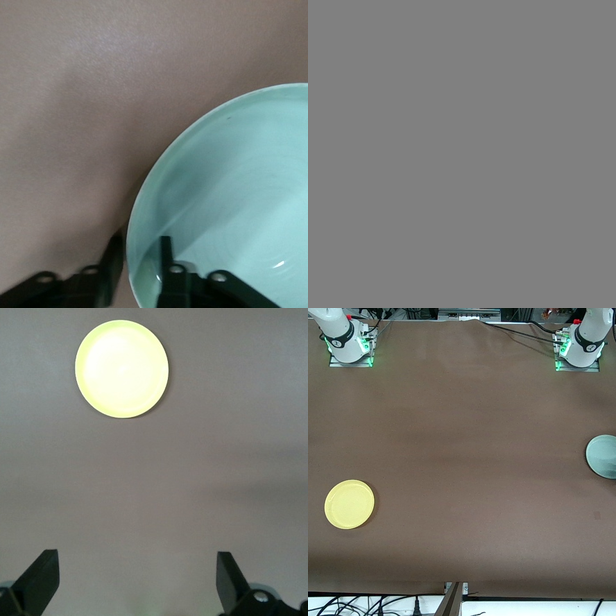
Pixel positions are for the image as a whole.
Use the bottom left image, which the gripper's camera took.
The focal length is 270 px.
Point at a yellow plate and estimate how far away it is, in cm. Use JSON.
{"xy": [121, 368], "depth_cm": 53.7}
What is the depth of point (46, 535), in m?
0.642
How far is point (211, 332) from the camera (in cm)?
51.9
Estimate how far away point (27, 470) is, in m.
0.603
